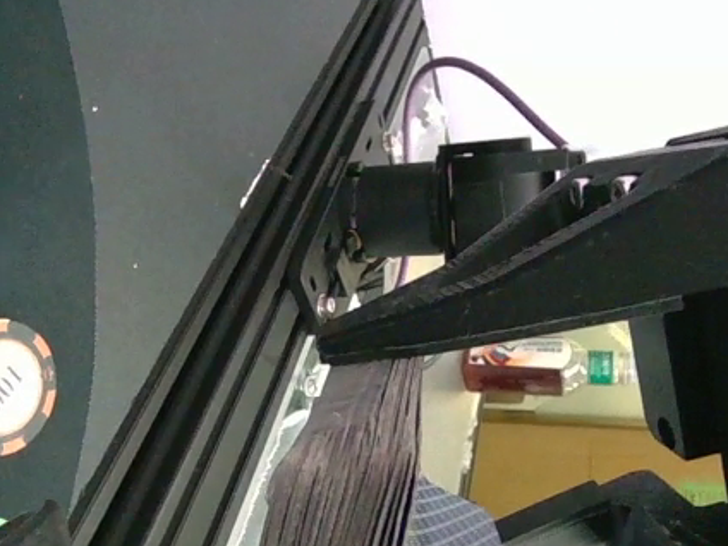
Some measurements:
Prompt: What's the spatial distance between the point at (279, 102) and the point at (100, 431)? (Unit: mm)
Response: 219

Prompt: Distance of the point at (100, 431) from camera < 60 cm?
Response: Yes.

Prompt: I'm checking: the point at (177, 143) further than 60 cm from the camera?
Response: No.

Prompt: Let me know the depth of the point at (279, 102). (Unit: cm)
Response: 39.0

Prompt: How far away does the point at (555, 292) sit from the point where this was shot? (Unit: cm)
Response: 11.0

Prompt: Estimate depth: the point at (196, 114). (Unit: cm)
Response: 31.0

